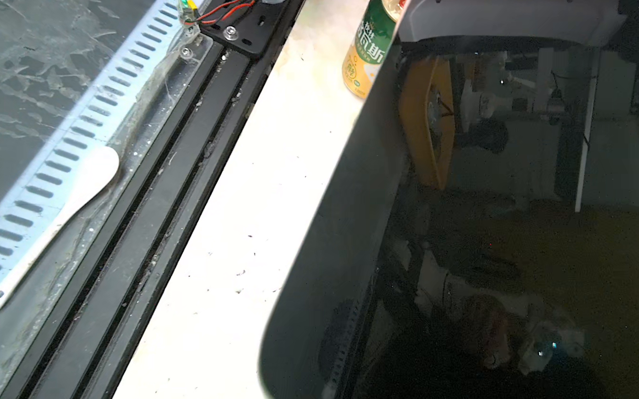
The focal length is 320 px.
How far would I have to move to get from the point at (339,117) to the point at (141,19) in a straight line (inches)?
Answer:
Close to 8.7 inches.
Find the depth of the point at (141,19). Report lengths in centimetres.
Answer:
Looks like 33.6 centimetres.
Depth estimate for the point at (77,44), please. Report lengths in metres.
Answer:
It's about 0.315 metres away.
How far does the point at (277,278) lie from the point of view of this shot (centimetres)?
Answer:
The point at (277,278) sits about 30.6 centimetres away.
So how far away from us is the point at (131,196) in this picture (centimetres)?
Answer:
Somewhere near 29.6 centimetres.
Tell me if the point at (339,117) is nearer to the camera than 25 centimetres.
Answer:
Nope.
